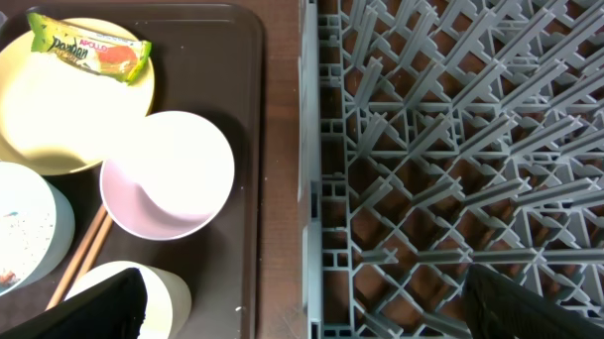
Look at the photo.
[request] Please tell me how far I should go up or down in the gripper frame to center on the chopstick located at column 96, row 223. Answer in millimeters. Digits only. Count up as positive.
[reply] -101
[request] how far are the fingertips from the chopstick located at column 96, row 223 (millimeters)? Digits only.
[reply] 295
